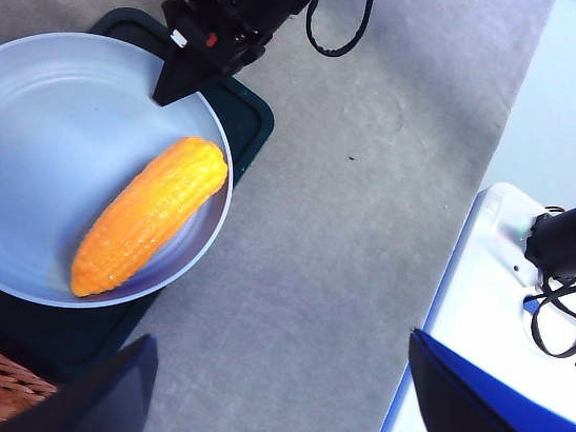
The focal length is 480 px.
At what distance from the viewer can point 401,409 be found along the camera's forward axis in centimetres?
38.9

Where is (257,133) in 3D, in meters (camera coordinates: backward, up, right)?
(-0.422, 0.073, -0.027)

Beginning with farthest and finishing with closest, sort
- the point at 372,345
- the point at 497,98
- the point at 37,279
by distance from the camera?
the point at 497,98
the point at 372,345
the point at 37,279

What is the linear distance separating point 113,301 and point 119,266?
0.077ft

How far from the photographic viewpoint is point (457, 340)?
426mm

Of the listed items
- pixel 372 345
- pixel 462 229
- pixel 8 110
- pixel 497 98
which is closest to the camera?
pixel 8 110

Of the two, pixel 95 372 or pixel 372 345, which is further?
pixel 372 345

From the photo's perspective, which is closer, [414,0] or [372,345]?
[372,345]

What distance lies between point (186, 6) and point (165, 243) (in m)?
0.16

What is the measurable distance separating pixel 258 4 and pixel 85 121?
6.32 inches

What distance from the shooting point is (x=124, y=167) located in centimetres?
36.8

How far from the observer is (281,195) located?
0.41m

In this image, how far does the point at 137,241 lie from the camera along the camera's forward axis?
1.043ft

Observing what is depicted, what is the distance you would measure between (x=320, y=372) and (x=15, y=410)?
21.2 cm

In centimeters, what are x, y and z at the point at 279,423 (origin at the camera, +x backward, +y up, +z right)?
(-35.5, -15.5, -0.6)

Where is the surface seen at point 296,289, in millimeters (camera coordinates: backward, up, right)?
(-393, -61, 7)

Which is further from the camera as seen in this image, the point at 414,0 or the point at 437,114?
the point at 414,0

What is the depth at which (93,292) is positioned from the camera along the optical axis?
312 mm

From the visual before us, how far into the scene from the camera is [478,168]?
0.50m

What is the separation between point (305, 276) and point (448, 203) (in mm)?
171

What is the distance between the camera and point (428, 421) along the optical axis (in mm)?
108

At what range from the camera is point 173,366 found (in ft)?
1.12

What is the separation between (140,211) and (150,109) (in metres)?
0.11
